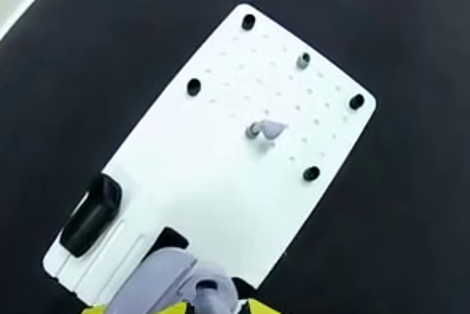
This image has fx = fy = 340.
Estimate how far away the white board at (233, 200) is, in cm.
27.8
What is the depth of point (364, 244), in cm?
28.2
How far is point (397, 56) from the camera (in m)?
0.302
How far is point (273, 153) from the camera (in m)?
0.274
